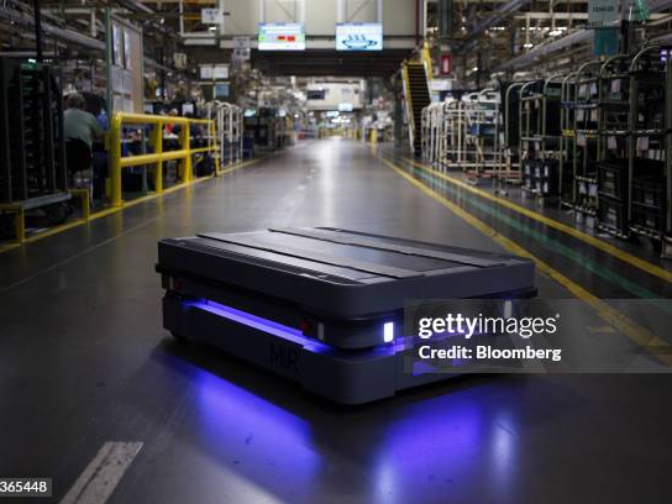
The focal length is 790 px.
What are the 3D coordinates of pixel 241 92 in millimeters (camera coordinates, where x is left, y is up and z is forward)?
(4549, 7700, 38063)

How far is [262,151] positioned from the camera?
4366 cm

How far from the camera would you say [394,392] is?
3.58 meters

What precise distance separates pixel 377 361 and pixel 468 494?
875 mm

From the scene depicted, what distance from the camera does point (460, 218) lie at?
11.1 meters

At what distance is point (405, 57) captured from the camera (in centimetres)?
3744

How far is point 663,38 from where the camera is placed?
47.5 ft

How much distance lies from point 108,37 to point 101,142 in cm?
174

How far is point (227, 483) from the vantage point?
2744 mm

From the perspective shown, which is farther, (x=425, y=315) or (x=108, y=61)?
(x=108, y=61)

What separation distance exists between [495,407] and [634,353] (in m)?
1.23

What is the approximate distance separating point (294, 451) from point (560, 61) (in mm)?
25381

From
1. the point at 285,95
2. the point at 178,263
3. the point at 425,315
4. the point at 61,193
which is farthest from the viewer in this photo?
the point at 285,95

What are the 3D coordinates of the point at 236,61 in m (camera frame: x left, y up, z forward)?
(4.12, 7.90, 32.75)

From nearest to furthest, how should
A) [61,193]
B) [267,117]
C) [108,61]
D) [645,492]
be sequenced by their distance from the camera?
[645,492], [61,193], [108,61], [267,117]

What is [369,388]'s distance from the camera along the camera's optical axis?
3.43 meters

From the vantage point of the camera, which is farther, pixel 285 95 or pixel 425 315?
pixel 285 95

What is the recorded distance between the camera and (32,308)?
552 centimetres

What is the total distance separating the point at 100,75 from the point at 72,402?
65.7 feet

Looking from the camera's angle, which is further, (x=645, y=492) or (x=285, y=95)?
(x=285, y=95)

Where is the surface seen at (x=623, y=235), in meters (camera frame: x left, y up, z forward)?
(-3.08, 0.18, 8.47)

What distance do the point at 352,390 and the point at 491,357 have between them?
907mm

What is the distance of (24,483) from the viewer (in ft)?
9.04
